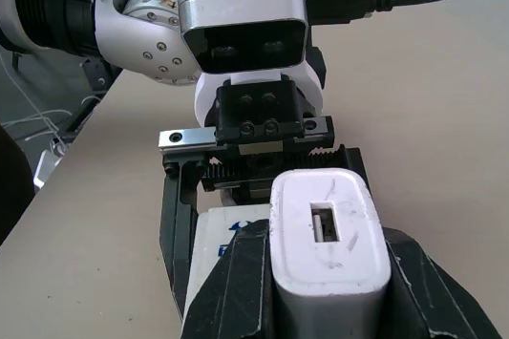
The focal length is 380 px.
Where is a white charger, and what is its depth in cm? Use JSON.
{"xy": [328, 252], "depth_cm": 7.3}
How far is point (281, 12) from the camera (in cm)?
12.2
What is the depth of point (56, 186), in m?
0.237
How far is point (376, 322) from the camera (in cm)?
7.4
